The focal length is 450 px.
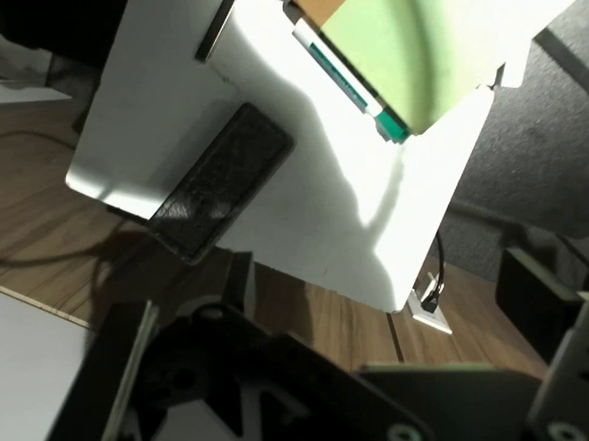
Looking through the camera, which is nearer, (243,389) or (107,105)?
(243,389)

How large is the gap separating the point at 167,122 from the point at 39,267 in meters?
0.288

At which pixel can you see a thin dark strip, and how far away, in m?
(218,29), 0.357 m

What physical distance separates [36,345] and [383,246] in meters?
0.347

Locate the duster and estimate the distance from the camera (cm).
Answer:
[221, 184], 35.9 cm

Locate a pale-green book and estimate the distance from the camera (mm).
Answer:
(390, 56), 321 mm

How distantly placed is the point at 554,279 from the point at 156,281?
0.544 metres

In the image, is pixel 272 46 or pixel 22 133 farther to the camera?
pixel 22 133

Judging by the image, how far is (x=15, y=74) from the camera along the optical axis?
139.1cm

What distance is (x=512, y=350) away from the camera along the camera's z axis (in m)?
0.931

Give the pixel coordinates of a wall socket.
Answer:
[436, 320]

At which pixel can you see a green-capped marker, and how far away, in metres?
(338, 75), 0.343 metres

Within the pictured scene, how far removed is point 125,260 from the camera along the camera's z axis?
620mm

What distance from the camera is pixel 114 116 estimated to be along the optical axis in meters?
0.376

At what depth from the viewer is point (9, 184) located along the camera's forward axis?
0.692m

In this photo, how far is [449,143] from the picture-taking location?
1.171ft

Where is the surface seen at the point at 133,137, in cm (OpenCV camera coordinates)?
(-13.4, -6.9, 37.7)

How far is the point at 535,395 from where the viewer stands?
78 mm

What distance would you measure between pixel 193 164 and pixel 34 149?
0.638 metres

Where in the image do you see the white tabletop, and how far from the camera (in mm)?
(298,221), 379 mm

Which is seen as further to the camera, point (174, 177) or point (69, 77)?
point (69, 77)

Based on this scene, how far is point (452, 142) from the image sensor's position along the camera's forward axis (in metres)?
0.357

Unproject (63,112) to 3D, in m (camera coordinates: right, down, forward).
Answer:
(-0.588, -0.276, 1.153)
